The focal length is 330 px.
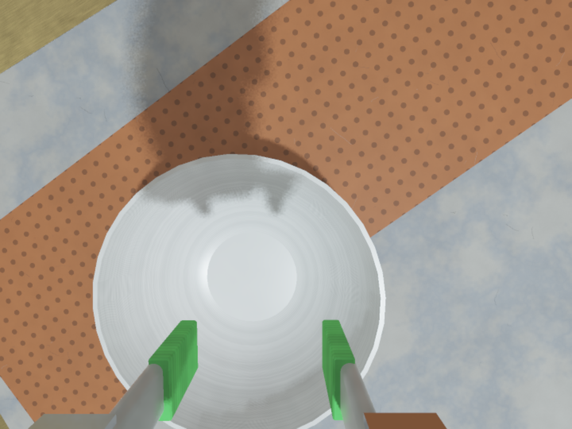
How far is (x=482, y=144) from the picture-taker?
27.3 cm

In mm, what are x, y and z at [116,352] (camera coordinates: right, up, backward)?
(-116, -95, -224)

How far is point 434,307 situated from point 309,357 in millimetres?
117

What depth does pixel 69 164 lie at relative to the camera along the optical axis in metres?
0.29

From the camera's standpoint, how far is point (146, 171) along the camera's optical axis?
0.936ft

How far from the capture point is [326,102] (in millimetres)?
276

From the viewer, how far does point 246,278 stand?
0.928ft

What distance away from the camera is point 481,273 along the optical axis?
0.917ft

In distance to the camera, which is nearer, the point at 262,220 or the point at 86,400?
the point at 262,220

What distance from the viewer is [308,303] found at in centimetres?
27.8

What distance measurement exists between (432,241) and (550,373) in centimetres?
15.3

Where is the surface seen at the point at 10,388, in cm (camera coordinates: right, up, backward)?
(-25.3, -16.0, -30.1)

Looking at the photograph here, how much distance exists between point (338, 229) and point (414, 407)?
0.18 meters

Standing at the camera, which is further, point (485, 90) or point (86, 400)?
point (86, 400)

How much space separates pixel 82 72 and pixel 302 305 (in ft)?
0.91

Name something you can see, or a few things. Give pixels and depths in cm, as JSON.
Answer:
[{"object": "bowl", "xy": [240, 287], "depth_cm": 28.3}]

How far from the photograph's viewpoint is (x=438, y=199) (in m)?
0.28

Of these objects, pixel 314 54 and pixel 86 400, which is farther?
pixel 86 400
